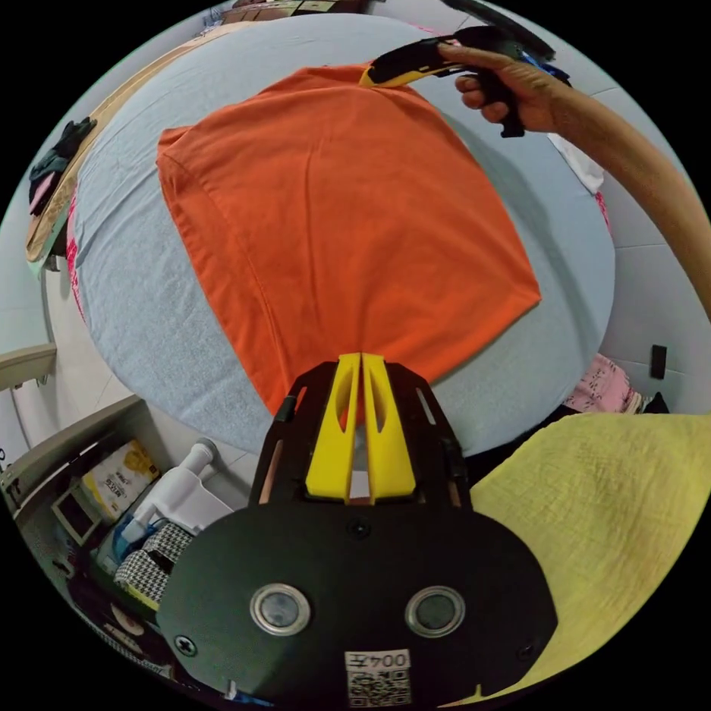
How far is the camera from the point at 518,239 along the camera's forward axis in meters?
0.229

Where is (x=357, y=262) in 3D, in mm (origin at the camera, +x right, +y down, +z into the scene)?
(1, -89, 194)

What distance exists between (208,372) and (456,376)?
0.941 ft

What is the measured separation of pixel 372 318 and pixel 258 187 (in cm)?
18.2

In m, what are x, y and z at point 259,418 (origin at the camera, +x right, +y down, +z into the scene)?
(-0.104, 0.068, 0.213)

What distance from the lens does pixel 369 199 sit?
0.187 m

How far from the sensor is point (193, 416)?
0.656ft

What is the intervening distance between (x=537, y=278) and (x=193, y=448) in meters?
1.724

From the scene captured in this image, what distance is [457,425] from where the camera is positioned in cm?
25.5

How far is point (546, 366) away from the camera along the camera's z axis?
0.273 meters

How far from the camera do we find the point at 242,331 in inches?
7.42

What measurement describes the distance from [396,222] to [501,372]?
0.236 m

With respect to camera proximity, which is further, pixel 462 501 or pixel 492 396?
pixel 492 396

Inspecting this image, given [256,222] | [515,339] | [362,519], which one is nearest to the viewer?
[362,519]

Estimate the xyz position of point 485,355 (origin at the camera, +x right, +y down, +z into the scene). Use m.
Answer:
(0.170, -0.001, 0.249)

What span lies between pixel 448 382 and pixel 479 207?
0.235 metres

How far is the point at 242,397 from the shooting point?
207 millimetres

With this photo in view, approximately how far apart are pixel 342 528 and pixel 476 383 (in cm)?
26.4

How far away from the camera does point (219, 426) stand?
0.206 metres

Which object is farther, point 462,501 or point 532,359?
point 532,359

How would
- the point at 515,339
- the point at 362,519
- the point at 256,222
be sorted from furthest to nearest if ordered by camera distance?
the point at 515,339
the point at 256,222
the point at 362,519

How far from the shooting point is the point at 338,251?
0.190m

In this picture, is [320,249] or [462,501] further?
[320,249]
